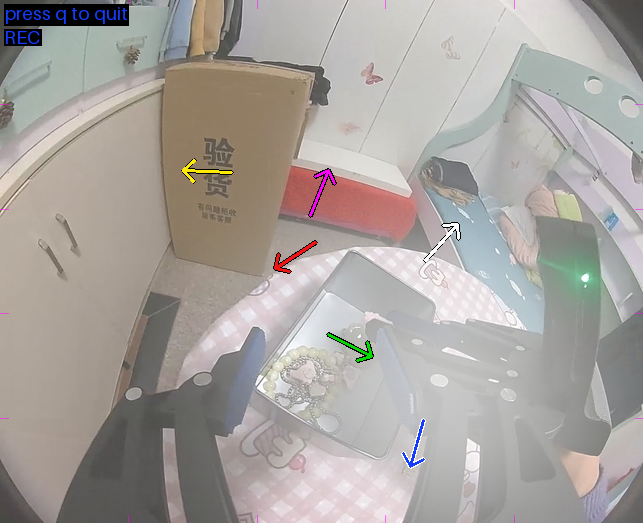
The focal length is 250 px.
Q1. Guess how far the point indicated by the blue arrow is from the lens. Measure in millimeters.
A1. 162 mm

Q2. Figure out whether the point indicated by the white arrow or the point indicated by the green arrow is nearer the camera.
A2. the point indicated by the green arrow

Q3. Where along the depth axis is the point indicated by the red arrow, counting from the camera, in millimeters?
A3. 1143 mm

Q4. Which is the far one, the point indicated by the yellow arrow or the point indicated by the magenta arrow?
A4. the point indicated by the magenta arrow

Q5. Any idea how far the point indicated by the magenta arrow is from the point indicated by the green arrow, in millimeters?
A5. 1097 mm

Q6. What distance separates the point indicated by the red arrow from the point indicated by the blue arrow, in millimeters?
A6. 1041 mm

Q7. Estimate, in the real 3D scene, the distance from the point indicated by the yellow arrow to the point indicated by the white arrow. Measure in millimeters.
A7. 1226 mm

